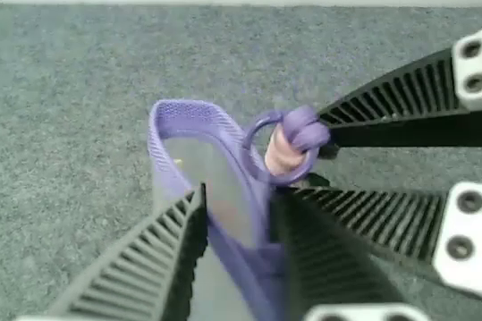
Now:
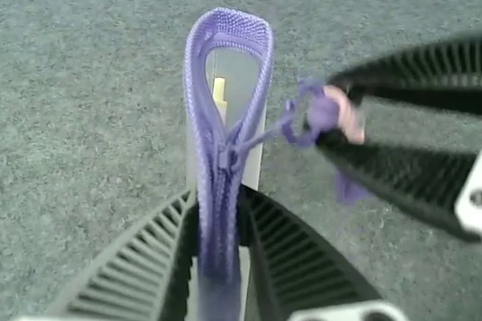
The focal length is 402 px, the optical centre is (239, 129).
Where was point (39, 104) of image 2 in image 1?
[28, 141]
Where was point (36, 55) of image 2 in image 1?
[26, 91]
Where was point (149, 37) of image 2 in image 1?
[141, 74]
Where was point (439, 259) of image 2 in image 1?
[423, 307]
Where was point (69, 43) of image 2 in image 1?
[60, 79]
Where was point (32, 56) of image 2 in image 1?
[23, 92]
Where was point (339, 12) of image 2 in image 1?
[327, 54]
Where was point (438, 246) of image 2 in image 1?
[422, 293]
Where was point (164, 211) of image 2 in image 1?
on the gripper
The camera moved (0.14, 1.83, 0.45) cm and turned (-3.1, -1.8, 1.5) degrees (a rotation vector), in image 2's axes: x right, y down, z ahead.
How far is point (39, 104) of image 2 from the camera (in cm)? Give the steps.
In image 1: (28, 141)
Lens distortion: small
With the camera's turn undone = (28, 141) rotated by (3.1, 1.8, -1.5) degrees = (44, 124)
Parallax in y = 124 − 104 = 20 px
Pixels from centre = 124 − 129 = -5 px
Depth = (focal length × move down − pixels from centre × move ahead) / parallax = (402 × 1.83 − (-5) × 0.45) / 20 = (735.66 − (-2.25)) / 20 = 737.91 / 20 = 36.9 cm
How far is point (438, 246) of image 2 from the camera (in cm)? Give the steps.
In image 1: (422, 293)
Lens distortion: small
With the camera's turn undone = (422, 293) rotated by (3.1, 1.8, -1.5) degrees = (438, 265)
Parallax in y = 265 − 246 = 19 px
Pixels from centre = 265 − 129 = 136 px
Depth = (focal length × move down − pixels from centre × move ahead) / parallax = (402 × 1.83 − 136 × 0.45) / 19 = (735.66 − 61.2) / 19 = 674.46 / 19 = 35.5 cm
